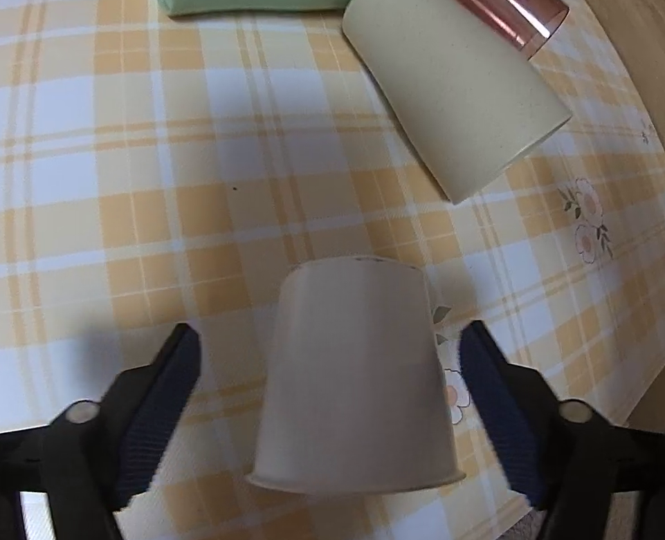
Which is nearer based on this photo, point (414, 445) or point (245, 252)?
point (414, 445)

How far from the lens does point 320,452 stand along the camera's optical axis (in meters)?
0.097

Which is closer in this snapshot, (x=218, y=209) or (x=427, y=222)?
(x=218, y=209)

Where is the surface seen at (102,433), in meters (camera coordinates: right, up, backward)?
(-0.044, -0.033, -0.070)

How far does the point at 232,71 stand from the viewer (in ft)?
0.563

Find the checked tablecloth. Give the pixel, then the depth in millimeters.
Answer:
(54, 170), 131 millimeters

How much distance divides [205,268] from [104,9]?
0.436 feet

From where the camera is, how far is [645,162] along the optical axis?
0.354 meters

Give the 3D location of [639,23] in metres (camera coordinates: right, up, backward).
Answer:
(0.404, 0.302, -0.375)

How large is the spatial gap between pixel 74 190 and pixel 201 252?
0.054m

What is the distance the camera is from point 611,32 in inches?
16.36

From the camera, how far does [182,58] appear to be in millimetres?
162

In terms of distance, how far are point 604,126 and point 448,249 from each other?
0.853 feet

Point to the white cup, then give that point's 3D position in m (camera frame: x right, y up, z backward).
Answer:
(355,402), at (0.006, -0.033, -0.102)

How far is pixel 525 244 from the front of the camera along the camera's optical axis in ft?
0.743

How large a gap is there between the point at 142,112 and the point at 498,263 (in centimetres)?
18.6

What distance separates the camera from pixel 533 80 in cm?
15.4

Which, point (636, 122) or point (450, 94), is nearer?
point (450, 94)

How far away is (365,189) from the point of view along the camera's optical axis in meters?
0.187
